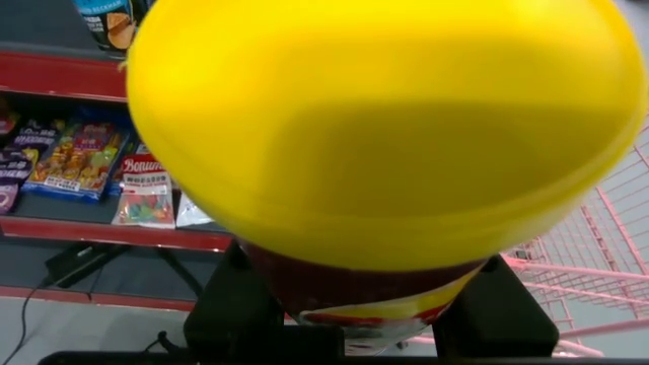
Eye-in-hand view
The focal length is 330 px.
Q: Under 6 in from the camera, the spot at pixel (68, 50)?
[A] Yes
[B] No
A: B
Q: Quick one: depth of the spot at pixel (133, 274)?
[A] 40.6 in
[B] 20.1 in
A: A
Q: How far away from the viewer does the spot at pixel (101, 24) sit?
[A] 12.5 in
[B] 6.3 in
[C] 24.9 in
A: A
